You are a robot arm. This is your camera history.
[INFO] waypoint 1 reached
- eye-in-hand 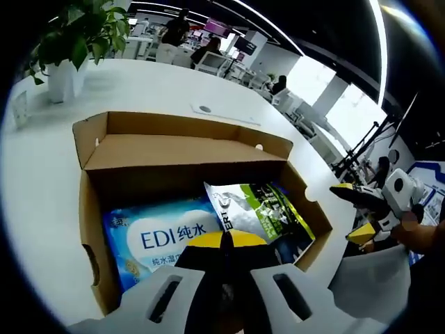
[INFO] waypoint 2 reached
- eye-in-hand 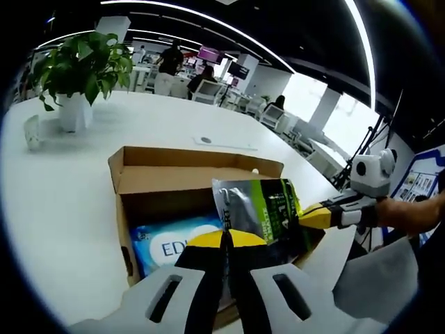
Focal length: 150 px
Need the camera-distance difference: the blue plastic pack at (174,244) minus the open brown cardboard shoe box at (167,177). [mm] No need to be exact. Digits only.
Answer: -53
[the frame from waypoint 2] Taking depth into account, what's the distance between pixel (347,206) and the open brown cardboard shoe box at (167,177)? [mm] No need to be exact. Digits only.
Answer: 279
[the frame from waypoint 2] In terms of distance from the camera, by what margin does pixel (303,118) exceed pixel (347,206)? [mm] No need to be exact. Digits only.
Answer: 4498
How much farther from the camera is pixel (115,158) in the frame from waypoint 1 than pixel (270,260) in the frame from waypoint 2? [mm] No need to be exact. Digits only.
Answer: 51
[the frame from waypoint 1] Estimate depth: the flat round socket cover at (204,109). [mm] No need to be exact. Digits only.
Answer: 442
